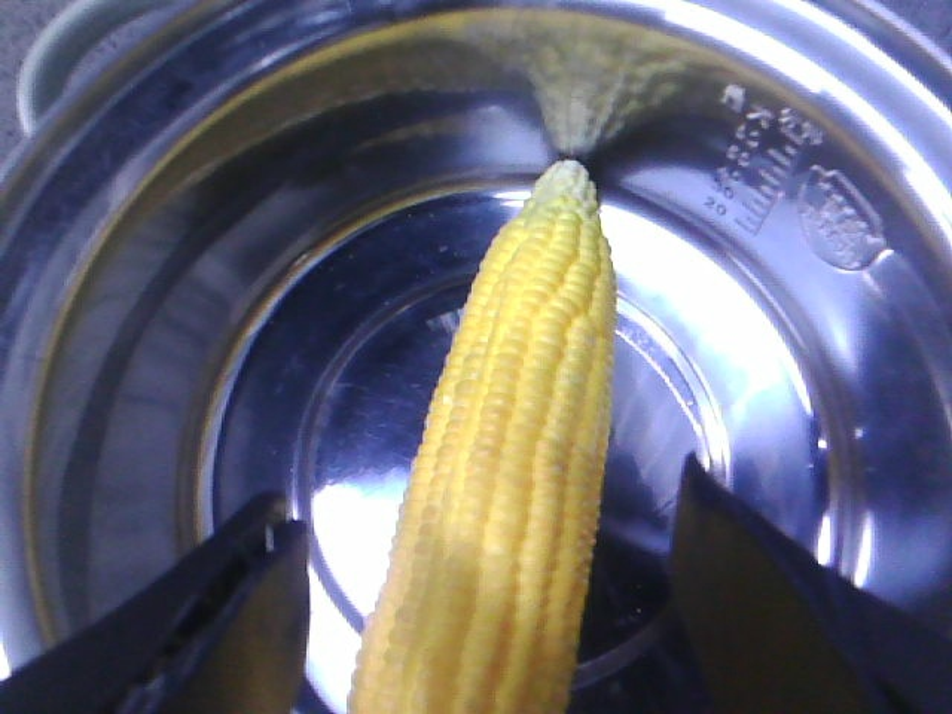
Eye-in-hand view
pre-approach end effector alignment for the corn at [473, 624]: left 3 mm / down 37 mm
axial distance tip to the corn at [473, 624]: 24 mm
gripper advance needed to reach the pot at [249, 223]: 111 mm
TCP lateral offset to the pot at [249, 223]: left 68 mm
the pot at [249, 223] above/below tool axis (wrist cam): up 28 mm
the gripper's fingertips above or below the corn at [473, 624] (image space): above
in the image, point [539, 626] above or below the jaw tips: below
